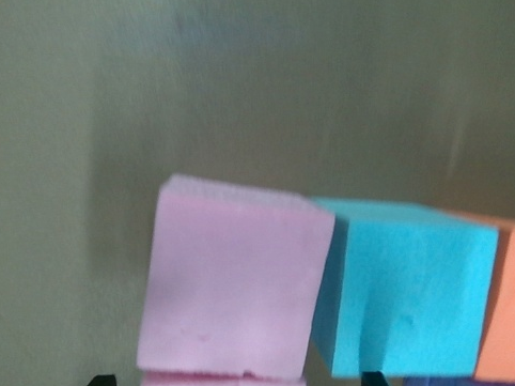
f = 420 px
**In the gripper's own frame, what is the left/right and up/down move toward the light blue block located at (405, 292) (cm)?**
right: 6.0 centimetres, up: 3.8 centimetres

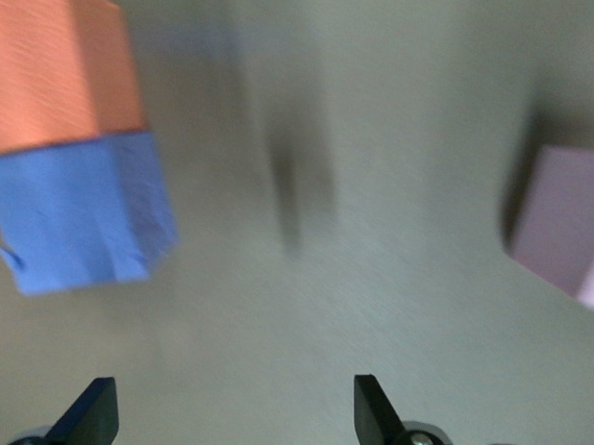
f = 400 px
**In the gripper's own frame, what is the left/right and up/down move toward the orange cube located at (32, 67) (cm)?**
left: 7.6 centimetres, up: 12.3 centimetres

